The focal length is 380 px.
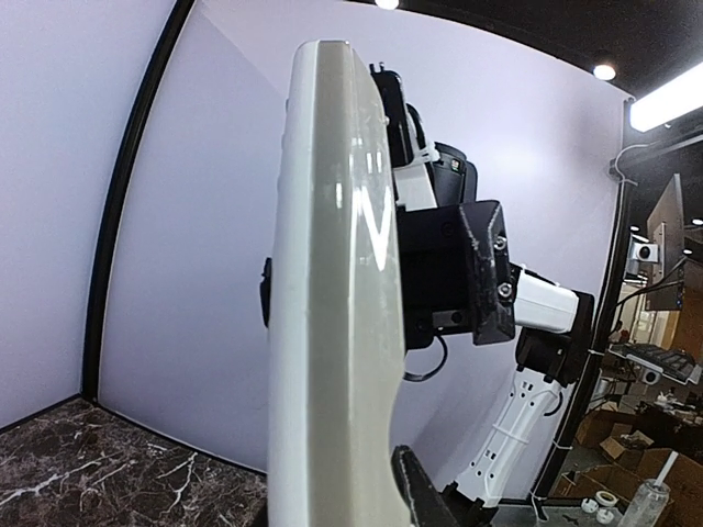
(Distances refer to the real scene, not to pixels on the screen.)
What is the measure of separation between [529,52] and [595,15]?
7.415 ft

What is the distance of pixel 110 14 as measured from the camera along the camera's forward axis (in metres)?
0.49

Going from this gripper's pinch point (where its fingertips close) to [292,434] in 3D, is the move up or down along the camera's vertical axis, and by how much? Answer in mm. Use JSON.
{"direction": "up", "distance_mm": 31}

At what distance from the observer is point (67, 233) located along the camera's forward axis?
0.58m

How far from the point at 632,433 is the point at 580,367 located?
3.39m

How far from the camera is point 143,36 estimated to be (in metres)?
0.61

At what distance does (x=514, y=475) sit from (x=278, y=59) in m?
0.96

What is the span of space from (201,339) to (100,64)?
567 millimetres

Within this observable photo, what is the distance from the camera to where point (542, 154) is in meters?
0.62

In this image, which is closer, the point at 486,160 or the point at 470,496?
the point at 470,496

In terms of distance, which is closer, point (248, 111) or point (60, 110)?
point (60, 110)

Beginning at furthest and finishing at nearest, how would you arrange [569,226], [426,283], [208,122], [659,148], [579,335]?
[208,122], [569,226], [659,148], [579,335], [426,283]

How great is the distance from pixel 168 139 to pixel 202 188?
0.455ft

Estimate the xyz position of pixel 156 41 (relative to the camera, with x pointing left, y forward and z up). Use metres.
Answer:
(0.408, 0.657, 0.492)

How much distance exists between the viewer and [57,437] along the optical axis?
48.0 centimetres

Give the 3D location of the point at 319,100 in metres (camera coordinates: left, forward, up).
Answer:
(0.004, 0.067, 0.031)

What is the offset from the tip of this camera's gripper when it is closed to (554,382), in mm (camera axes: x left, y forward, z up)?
(-269, 322, -96)

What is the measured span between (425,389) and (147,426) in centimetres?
60.0

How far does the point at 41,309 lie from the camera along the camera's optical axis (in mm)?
541

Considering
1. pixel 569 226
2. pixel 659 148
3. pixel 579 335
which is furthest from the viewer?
pixel 569 226

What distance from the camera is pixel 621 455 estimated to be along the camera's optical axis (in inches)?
85.08

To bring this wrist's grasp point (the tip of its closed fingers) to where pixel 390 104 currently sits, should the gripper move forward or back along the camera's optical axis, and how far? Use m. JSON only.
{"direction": "forward", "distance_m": 0.068}

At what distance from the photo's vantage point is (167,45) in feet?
2.18

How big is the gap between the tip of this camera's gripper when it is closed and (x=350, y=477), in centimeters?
5.5

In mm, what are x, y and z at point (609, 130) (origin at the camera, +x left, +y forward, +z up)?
(-550, 607, 278)

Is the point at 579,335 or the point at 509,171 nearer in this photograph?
the point at 579,335

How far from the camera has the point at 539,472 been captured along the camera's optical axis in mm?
629
